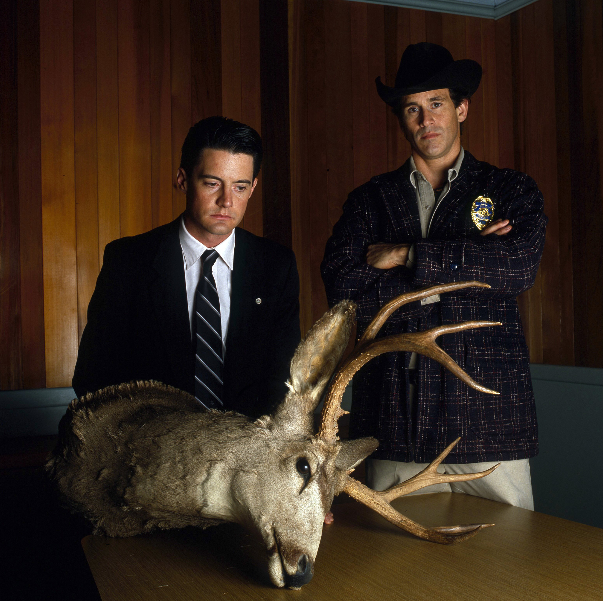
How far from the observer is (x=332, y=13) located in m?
3.61

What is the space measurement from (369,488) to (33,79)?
292cm

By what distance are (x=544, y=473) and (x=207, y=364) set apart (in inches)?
105

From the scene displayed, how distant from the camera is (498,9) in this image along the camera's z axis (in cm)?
390

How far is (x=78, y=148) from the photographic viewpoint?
10.1 ft

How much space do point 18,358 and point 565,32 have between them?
145 inches

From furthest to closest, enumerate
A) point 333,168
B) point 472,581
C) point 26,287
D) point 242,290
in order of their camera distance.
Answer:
point 333,168
point 26,287
point 242,290
point 472,581

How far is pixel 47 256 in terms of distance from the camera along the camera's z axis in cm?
304

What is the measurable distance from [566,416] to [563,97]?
193cm

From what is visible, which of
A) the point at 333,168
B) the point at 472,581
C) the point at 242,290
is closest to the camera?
the point at 472,581

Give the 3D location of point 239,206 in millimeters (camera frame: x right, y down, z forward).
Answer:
(-161, -243, 1448)

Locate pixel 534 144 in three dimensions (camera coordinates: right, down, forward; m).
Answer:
(1.53, -1.03, 3.66)

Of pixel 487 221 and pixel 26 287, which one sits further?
pixel 26 287

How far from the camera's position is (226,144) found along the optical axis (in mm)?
1443

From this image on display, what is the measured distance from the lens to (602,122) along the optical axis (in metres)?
3.13

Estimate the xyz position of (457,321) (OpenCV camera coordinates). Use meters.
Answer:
(0.45, 0.06, 1.60)

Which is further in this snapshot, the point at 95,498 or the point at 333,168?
the point at 333,168

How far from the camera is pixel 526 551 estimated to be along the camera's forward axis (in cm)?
112

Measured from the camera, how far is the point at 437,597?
0.94m

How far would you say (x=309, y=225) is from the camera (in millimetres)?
3576

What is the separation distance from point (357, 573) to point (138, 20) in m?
3.19

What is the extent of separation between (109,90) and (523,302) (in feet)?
9.44
